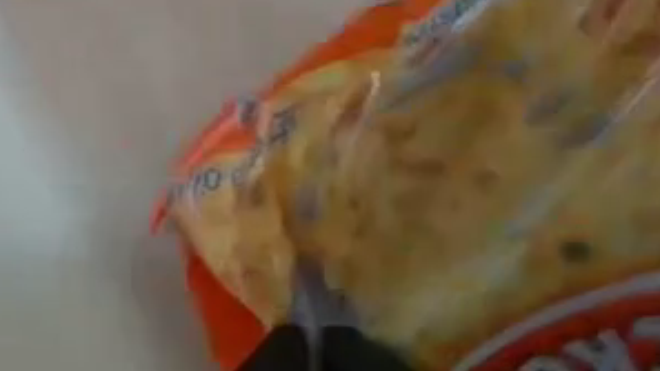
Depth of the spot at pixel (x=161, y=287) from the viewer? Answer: 165 mm.
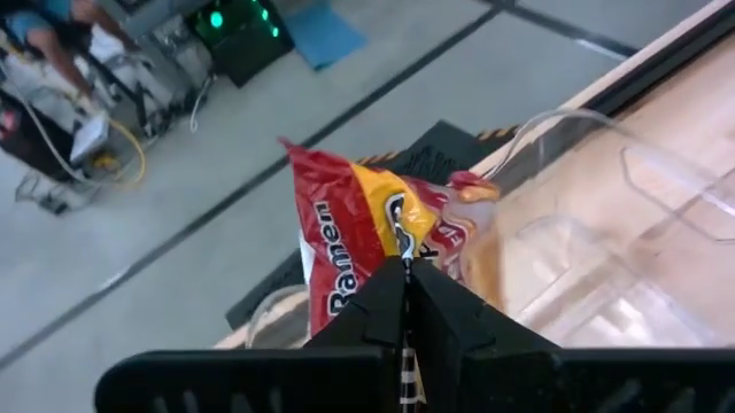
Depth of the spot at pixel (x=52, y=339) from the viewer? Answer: 1703 mm.
